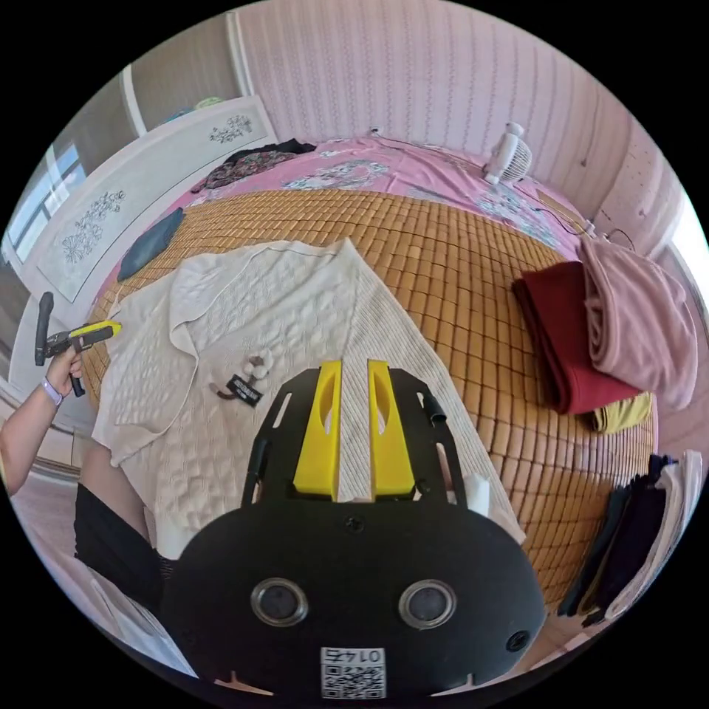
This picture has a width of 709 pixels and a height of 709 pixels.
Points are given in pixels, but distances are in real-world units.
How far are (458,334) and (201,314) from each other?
1.317ft

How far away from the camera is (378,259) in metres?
0.327

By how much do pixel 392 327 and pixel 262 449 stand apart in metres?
0.219

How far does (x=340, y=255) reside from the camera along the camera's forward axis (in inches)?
12.69

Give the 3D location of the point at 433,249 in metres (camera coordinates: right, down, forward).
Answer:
(0.142, -0.205, 0.334)

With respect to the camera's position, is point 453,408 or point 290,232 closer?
point 453,408

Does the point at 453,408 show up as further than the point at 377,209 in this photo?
No

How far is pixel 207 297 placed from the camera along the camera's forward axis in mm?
304

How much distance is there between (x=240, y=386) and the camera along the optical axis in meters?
0.231

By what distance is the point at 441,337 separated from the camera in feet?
0.850

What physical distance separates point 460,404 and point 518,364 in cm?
12.0

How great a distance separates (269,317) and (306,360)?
3.77 inches

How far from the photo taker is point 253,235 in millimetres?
388

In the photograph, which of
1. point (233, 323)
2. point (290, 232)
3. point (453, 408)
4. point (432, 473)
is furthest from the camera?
point (290, 232)

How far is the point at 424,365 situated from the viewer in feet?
0.765

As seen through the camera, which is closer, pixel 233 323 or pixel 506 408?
pixel 506 408

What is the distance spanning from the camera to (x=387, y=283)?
0.988 ft

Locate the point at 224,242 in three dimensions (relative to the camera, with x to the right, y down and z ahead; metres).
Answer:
(-0.312, -0.281, 0.388)

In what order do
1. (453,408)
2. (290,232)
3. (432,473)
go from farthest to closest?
(290,232), (453,408), (432,473)

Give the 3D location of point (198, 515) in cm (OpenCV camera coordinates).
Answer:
(-19.2, 18.6, 16.6)

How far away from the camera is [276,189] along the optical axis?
1.666 ft

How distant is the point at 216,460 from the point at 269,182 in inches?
34.02

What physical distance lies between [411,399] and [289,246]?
375 mm
